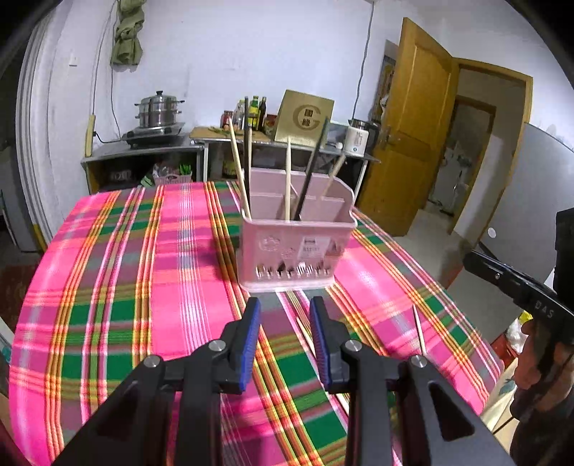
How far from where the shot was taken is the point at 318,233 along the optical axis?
0.265 meters

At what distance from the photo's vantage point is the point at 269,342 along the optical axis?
0.240 metres

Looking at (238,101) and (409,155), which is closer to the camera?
(238,101)

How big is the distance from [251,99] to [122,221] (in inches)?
52.21

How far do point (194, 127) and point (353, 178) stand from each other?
47.39 inches

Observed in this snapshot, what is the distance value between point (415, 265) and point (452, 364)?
0.235 m

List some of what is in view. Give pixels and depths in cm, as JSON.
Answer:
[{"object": "pink-green plaid cloth", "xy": [144, 287], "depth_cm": 26.1}, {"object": "yellow door", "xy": [413, 125], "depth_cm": 130.9}, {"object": "loose wooden chopstick", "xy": [419, 330], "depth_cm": 27.6}, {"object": "pink slotted utensil basket", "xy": [296, 247], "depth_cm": 27.3}, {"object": "gold box", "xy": [305, 118], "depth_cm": 106.3}, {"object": "steamer pot", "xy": [158, 111], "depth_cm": 90.2}]

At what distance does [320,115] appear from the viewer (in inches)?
41.83

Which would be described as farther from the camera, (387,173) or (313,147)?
(387,173)

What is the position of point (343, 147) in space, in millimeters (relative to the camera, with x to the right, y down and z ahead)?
(391, -649, 1317)

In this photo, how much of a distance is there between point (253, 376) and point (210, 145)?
1148 mm

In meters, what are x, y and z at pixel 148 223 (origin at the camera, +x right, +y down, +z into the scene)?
(-0.269, -0.046, 0.378)

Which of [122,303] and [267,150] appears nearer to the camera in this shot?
[122,303]

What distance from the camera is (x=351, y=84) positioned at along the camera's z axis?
1348mm

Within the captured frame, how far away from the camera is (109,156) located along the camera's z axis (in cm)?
80.9

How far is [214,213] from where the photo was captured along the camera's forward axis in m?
0.447

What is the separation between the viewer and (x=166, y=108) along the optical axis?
3.038 ft

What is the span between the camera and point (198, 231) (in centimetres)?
38.6
